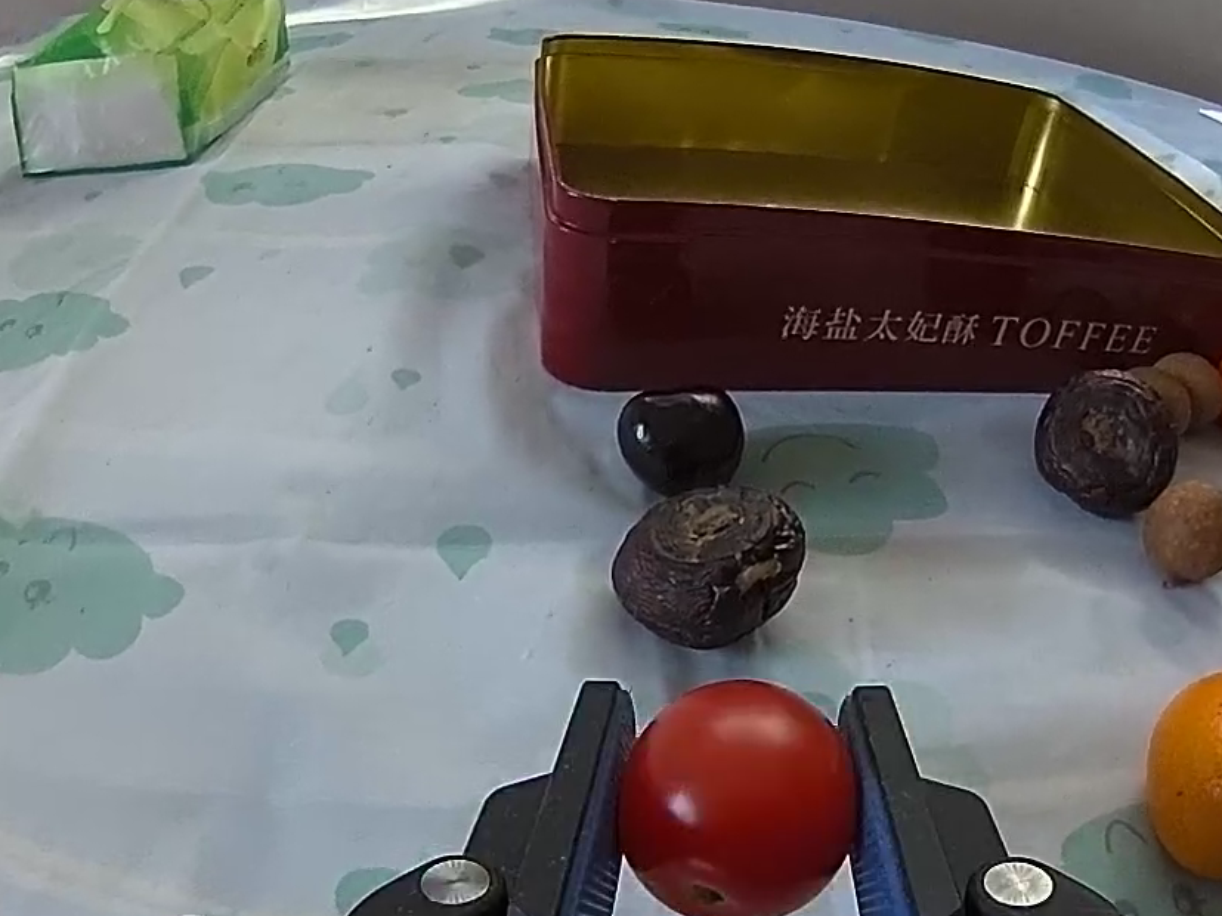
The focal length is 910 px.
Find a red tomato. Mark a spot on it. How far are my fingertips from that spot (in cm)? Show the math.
Where the fingertips would meet: pixel (729, 710), depth ~ 13.1 cm
Red tomato: pixel (739, 789), depth ~ 9.7 cm
Forward = object depth - fingertip depth = 9.7 - 13.1 = -3.4 cm
Right of the fingertips ~ 0.1 cm
Down from the fingertips ~ 0.0 cm
Straight-line distance = sqrt(forward**2 + right**2 + down**2) = sqrt((-3.4)**2 + 0.1**2 + 0.0**2) = 3.4 cm
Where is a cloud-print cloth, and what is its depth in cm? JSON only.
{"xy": [33, 569], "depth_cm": 15.3}
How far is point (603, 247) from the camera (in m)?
0.21
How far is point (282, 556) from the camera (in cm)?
17.0
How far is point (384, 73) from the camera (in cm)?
42.8
